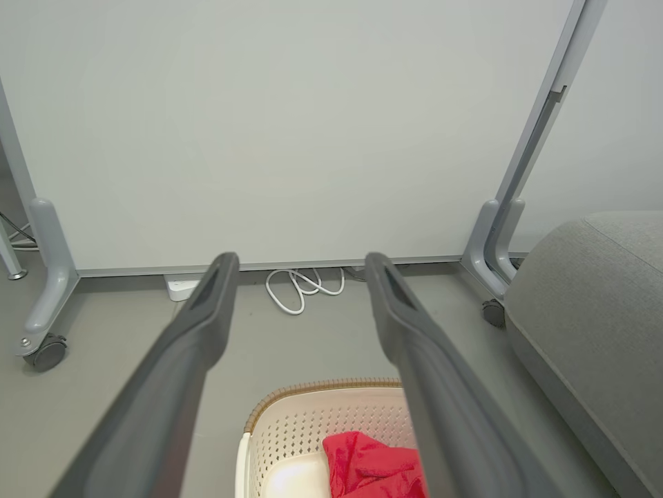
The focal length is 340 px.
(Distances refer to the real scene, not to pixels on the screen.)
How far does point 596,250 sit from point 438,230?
34.0cm

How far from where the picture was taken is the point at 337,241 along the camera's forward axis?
0.767 metres

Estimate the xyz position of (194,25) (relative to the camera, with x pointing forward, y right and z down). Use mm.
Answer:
(472, -204, -332)

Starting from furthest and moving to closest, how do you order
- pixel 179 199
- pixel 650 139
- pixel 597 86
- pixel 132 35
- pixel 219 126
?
1. pixel 650 139
2. pixel 597 86
3. pixel 179 199
4. pixel 219 126
5. pixel 132 35

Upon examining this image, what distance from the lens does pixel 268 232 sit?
0.709m

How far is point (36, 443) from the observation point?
1.497ft

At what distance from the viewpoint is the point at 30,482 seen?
16.45 inches

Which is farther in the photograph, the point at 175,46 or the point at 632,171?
the point at 632,171

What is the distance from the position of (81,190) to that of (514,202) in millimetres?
920

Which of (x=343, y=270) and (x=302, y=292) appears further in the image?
(x=343, y=270)

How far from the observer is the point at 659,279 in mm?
436

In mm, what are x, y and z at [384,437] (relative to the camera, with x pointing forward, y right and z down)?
(503, 77, 277)

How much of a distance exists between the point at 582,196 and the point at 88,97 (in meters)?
1.084

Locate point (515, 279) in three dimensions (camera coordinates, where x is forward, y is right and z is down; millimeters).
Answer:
(659, 350, 58)

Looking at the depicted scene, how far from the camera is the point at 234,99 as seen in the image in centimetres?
54.4

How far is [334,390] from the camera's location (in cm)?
44.6

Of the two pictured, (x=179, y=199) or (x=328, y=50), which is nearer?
(x=328, y=50)

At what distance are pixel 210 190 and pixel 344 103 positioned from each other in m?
0.294

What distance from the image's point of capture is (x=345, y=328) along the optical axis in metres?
0.731

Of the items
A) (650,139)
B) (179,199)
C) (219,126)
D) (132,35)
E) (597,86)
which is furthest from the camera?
(650,139)

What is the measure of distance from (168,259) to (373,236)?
0.453 meters

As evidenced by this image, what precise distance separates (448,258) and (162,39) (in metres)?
0.764

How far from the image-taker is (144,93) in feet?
1.657
